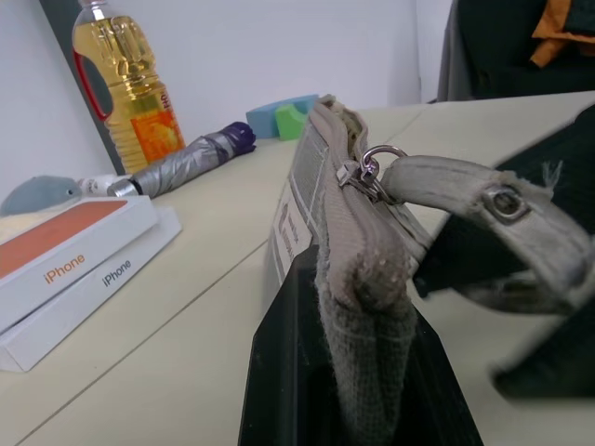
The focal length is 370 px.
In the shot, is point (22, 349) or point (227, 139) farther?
point (227, 139)

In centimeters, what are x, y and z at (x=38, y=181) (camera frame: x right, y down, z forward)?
(-30.8, -5.0, 43.5)

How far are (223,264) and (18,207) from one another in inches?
11.33

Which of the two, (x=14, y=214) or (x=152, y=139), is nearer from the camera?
(x=14, y=214)

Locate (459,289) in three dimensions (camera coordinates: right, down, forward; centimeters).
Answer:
(4.2, 1.7, 9.3)

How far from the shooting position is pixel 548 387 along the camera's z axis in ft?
0.220

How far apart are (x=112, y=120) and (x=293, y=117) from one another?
0.879 feet

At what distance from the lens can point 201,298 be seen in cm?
25.4

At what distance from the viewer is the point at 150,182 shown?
1.531 feet

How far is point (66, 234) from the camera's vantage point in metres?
0.275

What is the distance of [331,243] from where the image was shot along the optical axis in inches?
2.48

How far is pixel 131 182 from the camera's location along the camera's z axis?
18.29 inches

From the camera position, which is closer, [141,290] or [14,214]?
[141,290]

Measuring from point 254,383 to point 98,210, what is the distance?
0.982ft

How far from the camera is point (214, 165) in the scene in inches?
21.08

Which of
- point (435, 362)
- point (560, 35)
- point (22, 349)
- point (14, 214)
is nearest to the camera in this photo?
point (435, 362)

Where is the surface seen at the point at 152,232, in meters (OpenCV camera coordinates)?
(-0.128, 0.008, 0.327)

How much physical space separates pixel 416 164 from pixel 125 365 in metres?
0.208

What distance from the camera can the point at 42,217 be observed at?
406 millimetres

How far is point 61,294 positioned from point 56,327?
0.075 feet

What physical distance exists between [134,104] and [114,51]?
0.229ft

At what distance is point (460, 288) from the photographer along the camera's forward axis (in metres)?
0.093

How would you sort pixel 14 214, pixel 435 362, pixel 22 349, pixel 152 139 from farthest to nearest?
pixel 152 139
pixel 14 214
pixel 22 349
pixel 435 362
